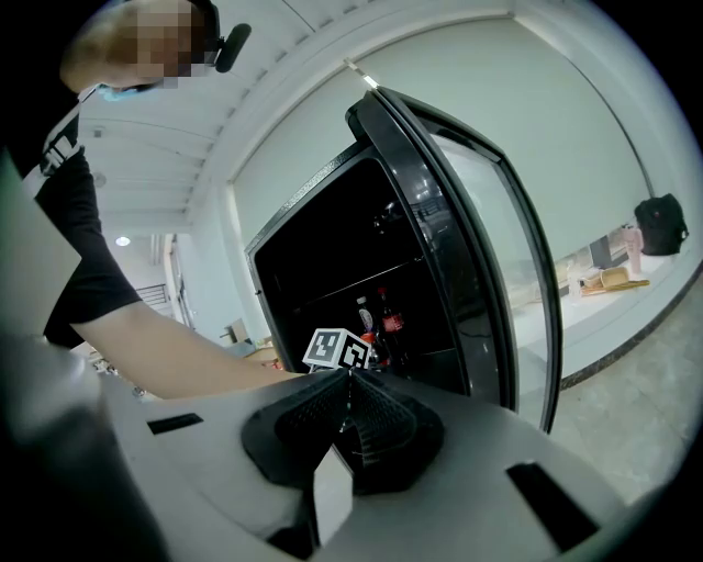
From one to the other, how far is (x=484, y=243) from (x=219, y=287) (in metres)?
2.155

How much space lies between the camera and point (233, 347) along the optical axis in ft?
3.818

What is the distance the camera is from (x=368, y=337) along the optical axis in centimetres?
35.0

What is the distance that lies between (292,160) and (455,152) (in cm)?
138.7

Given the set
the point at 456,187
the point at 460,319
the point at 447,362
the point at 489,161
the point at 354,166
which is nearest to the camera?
the point at 456,187

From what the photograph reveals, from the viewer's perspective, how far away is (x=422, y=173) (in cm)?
11.0

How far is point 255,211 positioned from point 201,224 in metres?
1.146

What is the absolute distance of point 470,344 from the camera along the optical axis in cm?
11.8

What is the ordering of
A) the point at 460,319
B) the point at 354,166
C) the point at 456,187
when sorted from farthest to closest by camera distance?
the point at 354,166 > the point at 460,319 > the point at 456,187

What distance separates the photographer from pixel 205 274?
1753mm

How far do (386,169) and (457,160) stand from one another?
0.393ft

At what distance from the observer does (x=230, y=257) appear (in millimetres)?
1400

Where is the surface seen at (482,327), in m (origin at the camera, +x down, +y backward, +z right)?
(0.035, -0.106, 0.100)

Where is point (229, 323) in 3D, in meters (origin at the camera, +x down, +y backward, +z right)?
(0.452, -1.559, -1.362)

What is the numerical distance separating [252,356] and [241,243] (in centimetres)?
114.2

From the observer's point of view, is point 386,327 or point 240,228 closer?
point 386,327

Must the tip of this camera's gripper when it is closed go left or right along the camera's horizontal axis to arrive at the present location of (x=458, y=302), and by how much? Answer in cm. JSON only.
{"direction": "right", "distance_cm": 9.2}

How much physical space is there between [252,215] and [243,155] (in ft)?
2.513

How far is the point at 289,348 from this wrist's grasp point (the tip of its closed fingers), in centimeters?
27.8

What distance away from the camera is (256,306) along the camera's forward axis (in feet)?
4.777

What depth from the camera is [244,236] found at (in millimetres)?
1518

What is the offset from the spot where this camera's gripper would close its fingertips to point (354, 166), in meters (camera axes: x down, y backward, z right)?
(-0.207, -0.087, 0.009)

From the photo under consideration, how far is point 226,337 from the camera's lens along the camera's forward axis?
4.633 ft

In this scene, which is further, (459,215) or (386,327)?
(386,327)

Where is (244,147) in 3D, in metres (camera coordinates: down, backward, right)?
(-1.434, -1.287, -1.149)

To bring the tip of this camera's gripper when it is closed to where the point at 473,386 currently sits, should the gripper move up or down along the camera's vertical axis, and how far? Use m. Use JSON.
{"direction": "down", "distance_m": 0.048}

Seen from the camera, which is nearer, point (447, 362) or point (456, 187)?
point (456, 187)
